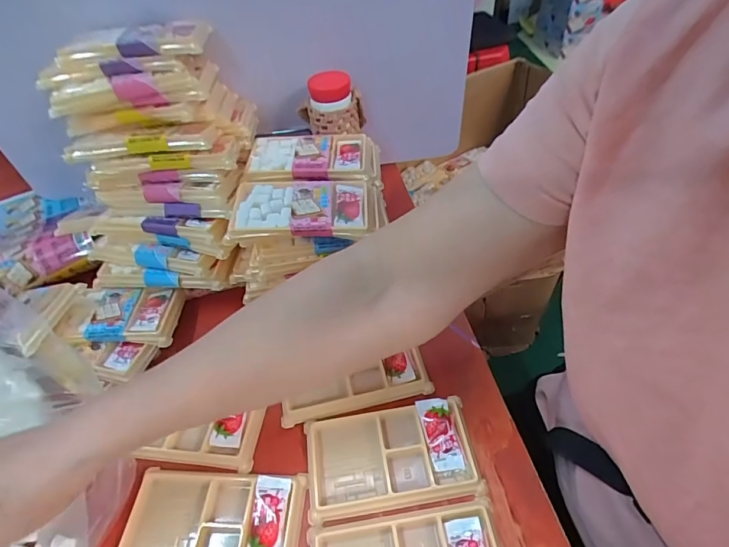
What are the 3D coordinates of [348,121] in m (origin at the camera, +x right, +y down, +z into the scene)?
(-0.019, -0.176, 0.490)

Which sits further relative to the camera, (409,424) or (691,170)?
(409,424)

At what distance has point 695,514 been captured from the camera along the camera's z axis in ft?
0.835

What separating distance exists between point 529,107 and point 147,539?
0.413m

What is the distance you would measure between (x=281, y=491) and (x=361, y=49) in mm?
423

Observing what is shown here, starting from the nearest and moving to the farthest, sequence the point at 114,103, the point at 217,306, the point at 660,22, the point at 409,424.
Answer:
the point at 660,22 → the point at 409,424 → the point at 114,103 → the point at 217,306

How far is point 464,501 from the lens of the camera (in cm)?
32.7

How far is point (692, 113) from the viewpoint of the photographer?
0.179m

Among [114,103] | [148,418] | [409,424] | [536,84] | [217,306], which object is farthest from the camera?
[536,84]

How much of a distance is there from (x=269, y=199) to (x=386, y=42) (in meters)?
0.211

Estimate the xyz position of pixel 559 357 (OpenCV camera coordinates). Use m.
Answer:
(0.249, 0.107, 0.541)

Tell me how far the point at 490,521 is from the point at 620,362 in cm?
15.7

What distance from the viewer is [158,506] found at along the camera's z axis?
0.341 meters

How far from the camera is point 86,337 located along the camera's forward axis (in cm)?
40.7

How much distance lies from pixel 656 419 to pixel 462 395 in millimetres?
157

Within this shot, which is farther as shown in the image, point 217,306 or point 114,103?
point 217,306

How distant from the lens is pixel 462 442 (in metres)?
0.349

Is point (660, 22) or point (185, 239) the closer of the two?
point (660, 22)

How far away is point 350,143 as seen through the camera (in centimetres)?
47.5

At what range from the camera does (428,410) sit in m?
0.363

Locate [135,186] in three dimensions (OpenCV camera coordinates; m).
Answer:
(-0.231, -0.088, 0.427)

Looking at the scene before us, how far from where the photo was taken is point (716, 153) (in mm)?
176

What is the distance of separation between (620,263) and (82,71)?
47.9 cm
